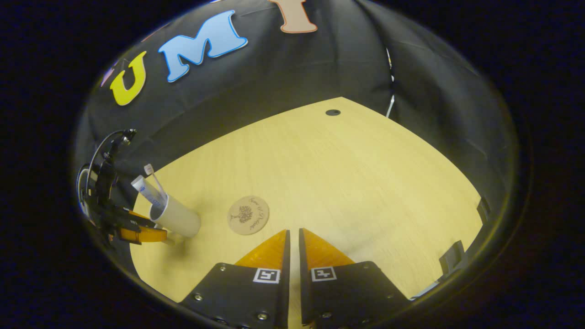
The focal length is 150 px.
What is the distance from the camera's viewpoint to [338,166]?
0.980 ft

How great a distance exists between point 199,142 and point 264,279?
676 mm

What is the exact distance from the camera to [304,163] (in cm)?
33.3

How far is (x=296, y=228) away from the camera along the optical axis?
9.00 inches

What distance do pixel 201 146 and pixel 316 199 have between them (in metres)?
0.559

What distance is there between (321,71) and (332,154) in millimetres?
434

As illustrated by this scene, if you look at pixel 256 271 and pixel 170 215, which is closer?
pixel 256 271

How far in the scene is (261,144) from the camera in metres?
0.441

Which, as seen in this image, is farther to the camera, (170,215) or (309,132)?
(309,132)

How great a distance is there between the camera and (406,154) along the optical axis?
26.4 centimetres

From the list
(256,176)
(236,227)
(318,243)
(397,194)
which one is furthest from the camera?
(256,176)

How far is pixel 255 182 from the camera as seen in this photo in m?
0.332

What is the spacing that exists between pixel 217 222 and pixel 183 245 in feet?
0.384

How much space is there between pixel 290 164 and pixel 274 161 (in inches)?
1.96

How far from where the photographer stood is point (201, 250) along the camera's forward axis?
228 millimetres

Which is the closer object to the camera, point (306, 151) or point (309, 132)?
point (306, 151)

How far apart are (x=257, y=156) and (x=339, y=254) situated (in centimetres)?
36.0

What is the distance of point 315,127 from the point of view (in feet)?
1.402

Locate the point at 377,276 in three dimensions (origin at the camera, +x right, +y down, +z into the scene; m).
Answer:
(0.050, 0.063, 0.056)

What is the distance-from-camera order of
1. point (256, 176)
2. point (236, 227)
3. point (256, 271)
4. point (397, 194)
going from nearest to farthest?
point (256, 271)
point (397, 194)
point (236, 227)
point (256, 176)

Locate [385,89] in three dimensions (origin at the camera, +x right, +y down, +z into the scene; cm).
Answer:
(45.0, -46.9, 47.1)

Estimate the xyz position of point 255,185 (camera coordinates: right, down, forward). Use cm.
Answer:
(-7.3, 1.6, 32.6)

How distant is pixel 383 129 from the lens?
34.6 cm
